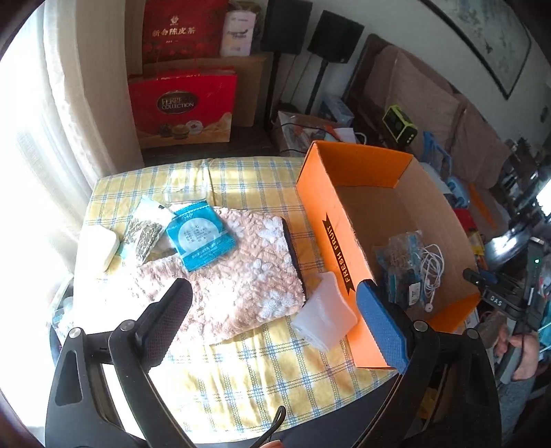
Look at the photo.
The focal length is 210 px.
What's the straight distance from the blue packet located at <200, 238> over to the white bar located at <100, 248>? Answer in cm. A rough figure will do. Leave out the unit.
15

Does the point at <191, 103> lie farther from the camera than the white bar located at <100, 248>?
Yes

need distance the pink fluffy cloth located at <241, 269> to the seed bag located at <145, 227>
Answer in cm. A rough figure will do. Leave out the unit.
13

